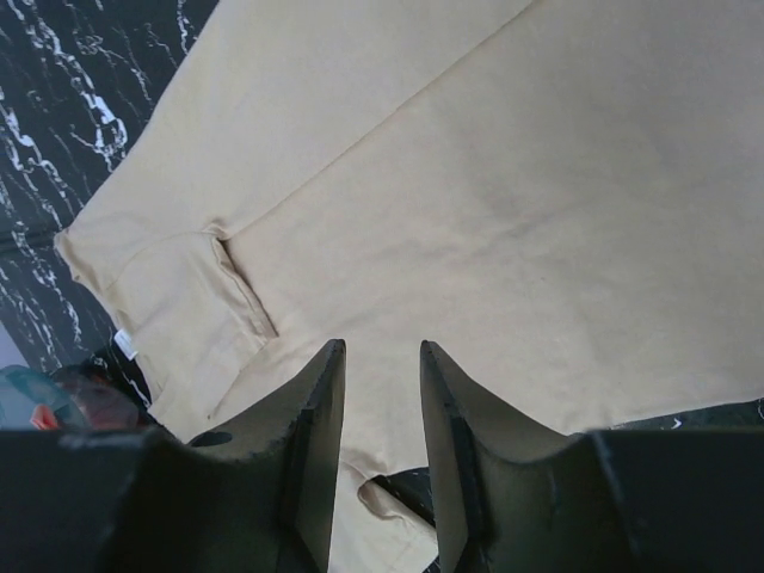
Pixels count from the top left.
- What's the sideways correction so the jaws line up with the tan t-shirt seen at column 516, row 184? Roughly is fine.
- Right 7 centimetres.
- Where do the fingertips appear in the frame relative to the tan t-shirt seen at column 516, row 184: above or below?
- Below.
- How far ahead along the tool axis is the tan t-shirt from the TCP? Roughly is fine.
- 11 centimetres.
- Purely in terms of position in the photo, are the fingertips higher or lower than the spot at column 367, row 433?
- Higher.
